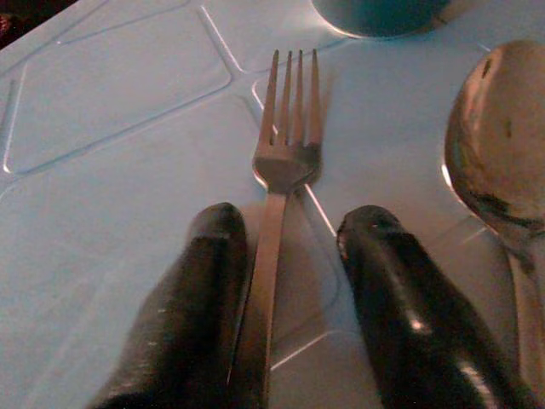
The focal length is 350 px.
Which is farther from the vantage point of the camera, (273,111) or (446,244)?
(273,111)

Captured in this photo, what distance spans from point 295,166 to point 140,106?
71 mm

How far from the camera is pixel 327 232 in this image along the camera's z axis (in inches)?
3.99

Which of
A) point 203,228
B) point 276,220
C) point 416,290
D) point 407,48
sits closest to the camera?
point 416,290

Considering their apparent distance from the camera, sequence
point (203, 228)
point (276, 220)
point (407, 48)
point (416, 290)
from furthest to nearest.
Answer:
point (407, 48) > point (276, 220) > point (203, 228) > point (416, 290)

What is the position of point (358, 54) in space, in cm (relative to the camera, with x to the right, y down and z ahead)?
(3.5, -6.0, 14.0)

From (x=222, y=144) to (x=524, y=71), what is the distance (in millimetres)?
97

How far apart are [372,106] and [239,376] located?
9.9cm

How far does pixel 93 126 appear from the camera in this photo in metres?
0.14

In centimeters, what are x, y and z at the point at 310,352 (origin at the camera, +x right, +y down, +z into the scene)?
(1.0, 3.8, 8.5)

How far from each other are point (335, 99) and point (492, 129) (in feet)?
0.17

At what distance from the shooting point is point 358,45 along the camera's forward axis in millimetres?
143

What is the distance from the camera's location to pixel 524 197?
0.09 metres

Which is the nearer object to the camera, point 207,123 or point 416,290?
point 416,290

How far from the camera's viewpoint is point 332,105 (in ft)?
0.42

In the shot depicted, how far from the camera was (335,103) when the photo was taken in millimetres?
128

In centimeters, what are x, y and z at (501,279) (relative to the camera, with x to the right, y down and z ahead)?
(6.1, 2.1, 9.0)

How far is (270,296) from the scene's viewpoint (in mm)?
93

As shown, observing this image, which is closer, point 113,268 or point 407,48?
point 113,268

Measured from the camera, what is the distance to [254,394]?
0.08 m

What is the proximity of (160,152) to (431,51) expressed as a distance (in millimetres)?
114

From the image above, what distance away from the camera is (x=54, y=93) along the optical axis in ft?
0.49

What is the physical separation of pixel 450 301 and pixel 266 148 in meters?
0.08
